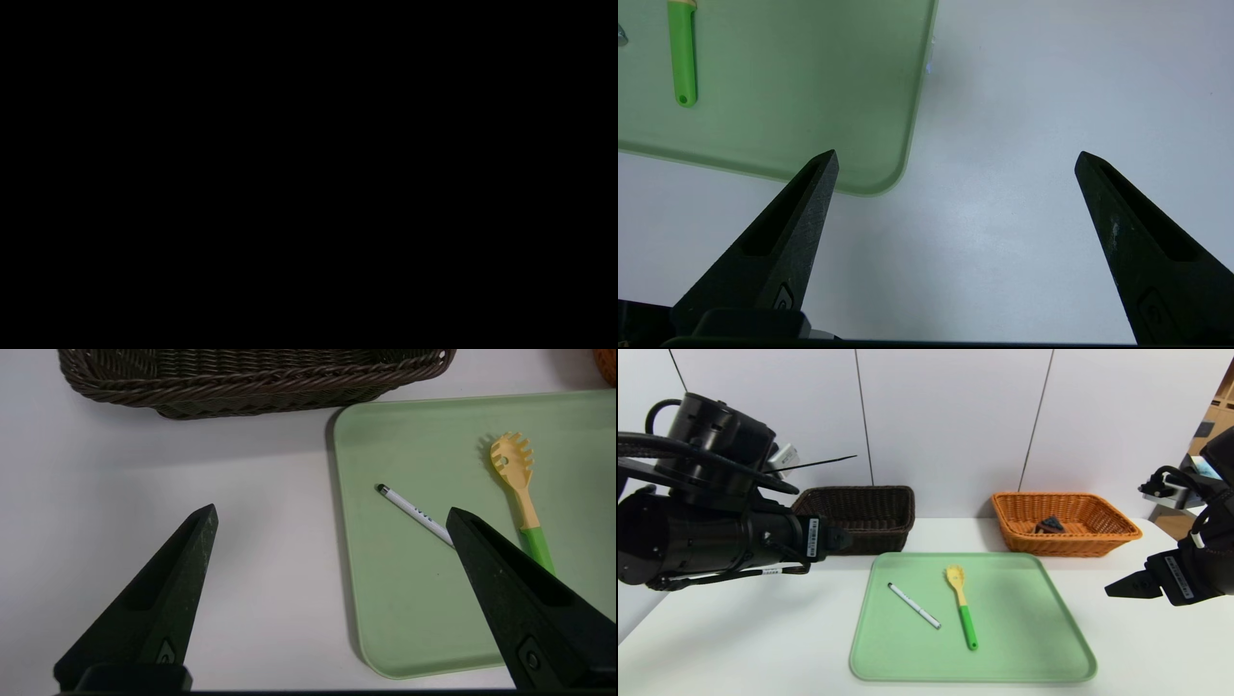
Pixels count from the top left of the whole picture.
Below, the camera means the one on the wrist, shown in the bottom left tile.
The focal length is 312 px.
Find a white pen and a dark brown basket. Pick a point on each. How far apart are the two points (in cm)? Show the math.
White pen: pixel (416, 513), depth ≈ 30.6 cm
Dark brown basket: pixel (251, 382), depth ≈ 22.3 cm
Offset across the image ≈ 17.4 cm
Depth offset = 30.6 - 22.3 = 8.3 cm
Straight-line distance = √(offset across the image² + depth offset²) = √(17.4² + 8.3²) = 19.3 cm
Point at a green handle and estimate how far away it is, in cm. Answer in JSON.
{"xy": [539, 547], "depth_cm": 30.0}
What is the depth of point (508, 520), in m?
0.317
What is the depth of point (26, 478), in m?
0.298
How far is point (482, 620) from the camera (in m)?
0.296
